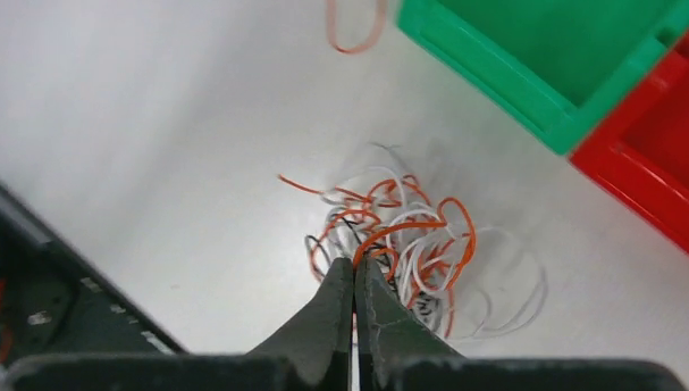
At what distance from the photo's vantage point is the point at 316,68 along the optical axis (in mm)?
329

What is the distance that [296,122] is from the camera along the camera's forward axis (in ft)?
1.095

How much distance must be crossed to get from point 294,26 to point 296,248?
0.490 ft

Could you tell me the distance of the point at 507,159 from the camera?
29.0 centimetres

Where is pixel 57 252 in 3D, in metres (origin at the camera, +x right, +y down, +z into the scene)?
(-0.230, 0.046, 0.397)

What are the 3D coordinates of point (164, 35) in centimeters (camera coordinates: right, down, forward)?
(-13.3, -11.7, 36.9)

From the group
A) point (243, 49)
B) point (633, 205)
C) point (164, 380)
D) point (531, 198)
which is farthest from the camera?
point (243, 49)

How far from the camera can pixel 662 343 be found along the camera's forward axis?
0.262 metres

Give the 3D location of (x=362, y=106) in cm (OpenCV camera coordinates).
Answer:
(1.2, -5.7, 31.9)

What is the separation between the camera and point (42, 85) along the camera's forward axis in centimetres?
40.6

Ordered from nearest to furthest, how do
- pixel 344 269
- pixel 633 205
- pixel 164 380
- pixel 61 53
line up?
pixel 164 380 → pixel 344 269 → pixel 633 205 → pixel 61 53

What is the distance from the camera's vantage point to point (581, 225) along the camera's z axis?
0.276 m

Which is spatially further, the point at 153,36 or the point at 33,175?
the point at 33,175

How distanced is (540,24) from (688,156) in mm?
109

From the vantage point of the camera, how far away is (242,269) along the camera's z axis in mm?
346

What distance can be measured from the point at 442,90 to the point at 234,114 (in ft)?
0.476

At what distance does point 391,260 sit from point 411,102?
0.100 m

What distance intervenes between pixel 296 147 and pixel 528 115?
5.94 inches

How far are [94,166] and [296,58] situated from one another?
18.5 cm

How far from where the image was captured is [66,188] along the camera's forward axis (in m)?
0.397

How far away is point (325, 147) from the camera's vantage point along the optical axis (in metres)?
0.327

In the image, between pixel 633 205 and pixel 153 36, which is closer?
pixel 633 205

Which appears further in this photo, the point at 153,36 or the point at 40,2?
the point at 40,2
